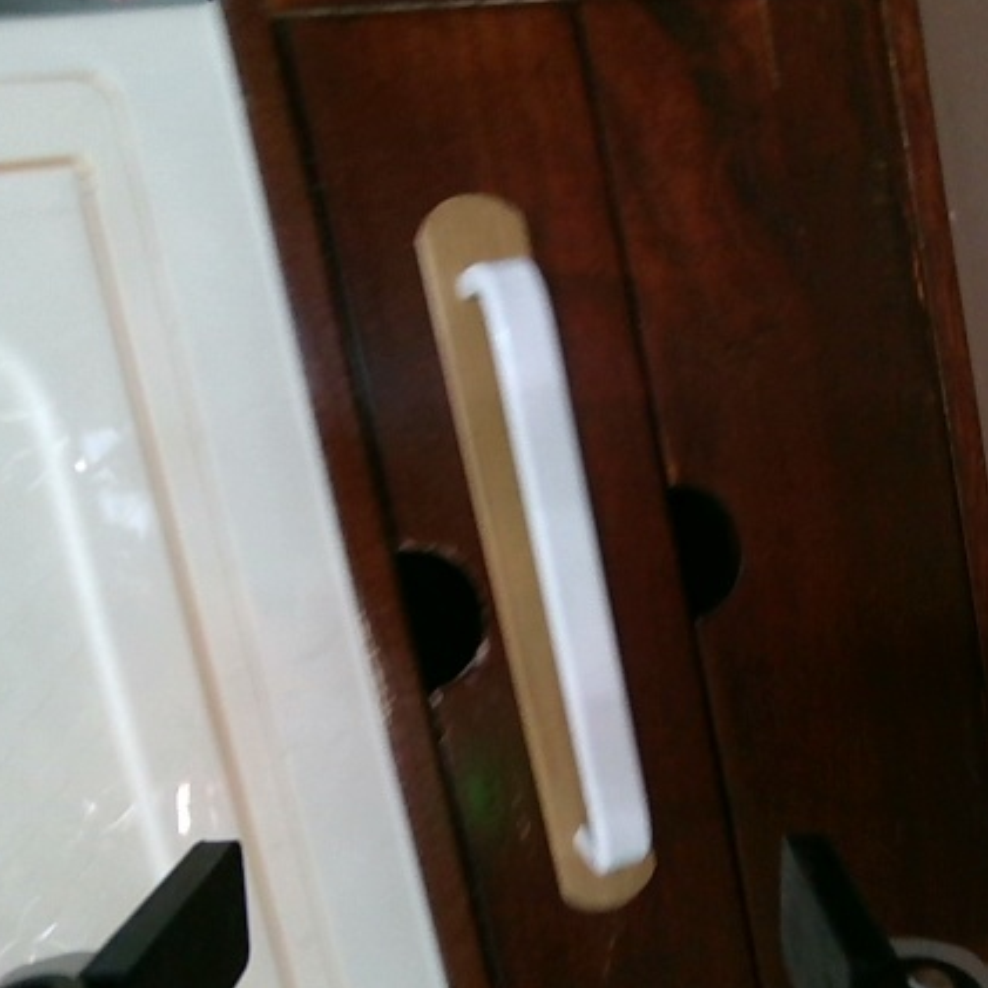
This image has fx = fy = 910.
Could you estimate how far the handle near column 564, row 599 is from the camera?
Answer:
227 millimeters.
